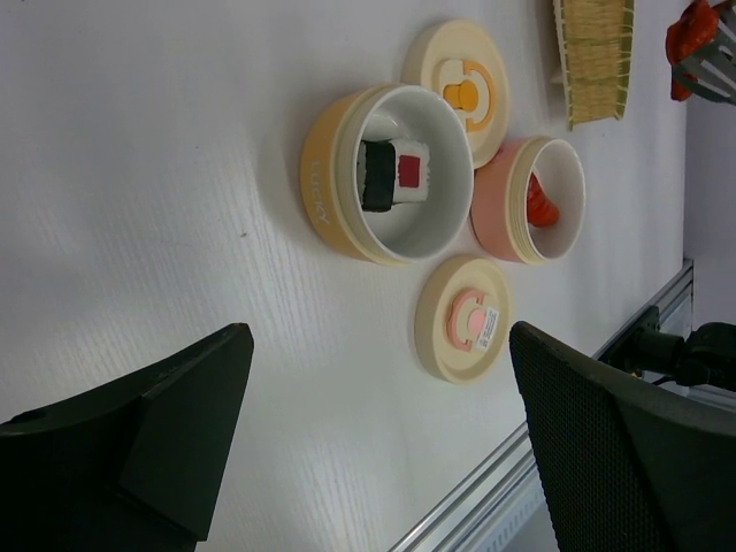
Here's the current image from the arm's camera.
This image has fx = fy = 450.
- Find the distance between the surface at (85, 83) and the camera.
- 8.1 inches
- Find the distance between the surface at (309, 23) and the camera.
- 11.0 inches
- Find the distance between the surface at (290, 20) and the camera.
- 10.6 inches
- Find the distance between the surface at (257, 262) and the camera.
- 10.8 inches
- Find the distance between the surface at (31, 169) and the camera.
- 7.8 inches
